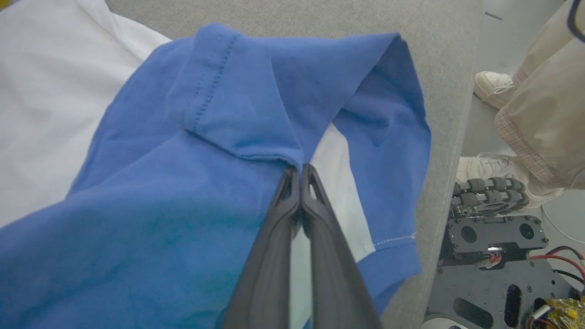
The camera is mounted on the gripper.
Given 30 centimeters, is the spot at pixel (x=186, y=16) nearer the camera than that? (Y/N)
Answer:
Y
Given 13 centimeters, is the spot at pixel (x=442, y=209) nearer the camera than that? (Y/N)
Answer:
N
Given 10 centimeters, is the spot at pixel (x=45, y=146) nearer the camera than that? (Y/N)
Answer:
N
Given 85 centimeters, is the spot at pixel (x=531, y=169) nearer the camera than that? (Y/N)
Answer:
Y
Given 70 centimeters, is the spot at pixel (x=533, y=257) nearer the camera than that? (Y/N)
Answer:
Y
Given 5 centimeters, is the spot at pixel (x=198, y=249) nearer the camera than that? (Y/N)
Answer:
N
